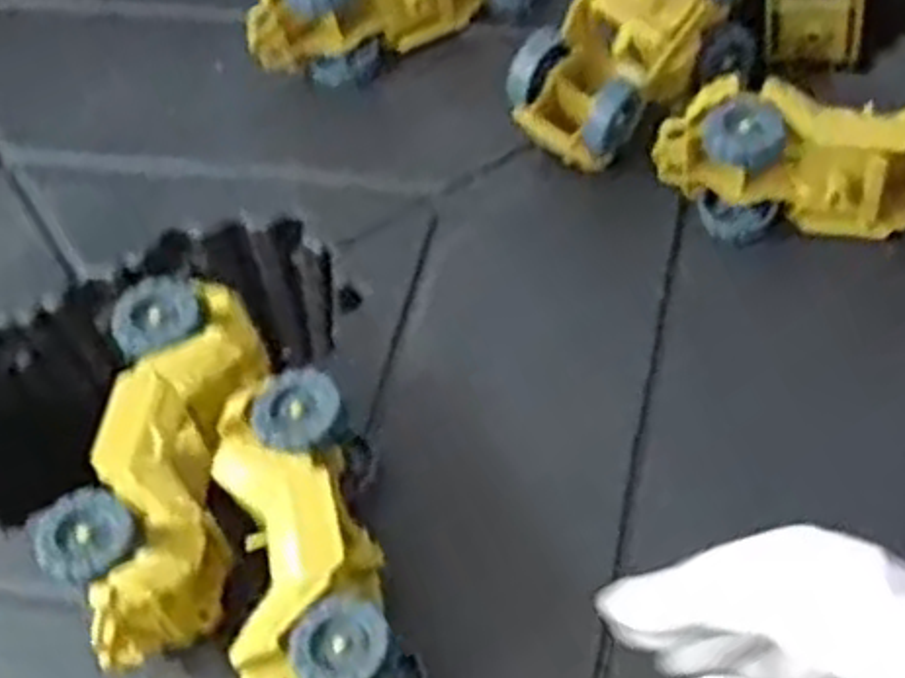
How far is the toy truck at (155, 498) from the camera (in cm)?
52.0
